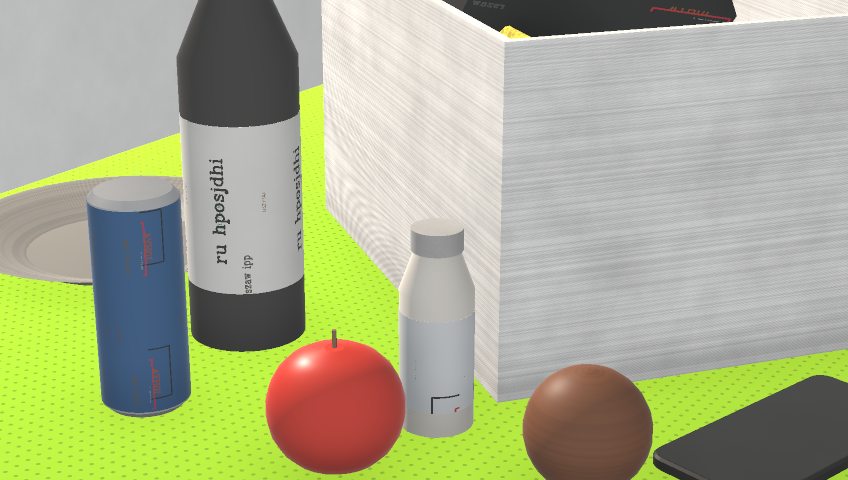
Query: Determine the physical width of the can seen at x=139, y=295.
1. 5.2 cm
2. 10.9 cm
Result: 1
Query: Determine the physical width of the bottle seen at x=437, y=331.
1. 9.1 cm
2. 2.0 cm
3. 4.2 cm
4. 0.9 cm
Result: 3
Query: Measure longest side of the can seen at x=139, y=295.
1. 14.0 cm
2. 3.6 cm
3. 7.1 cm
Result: 1
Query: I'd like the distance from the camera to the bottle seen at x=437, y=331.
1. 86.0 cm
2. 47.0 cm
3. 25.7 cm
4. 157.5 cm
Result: 1
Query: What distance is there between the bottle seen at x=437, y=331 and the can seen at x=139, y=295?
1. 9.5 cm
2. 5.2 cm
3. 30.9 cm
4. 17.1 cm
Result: 4
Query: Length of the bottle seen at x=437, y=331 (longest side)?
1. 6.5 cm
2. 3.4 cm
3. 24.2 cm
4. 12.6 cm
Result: 4
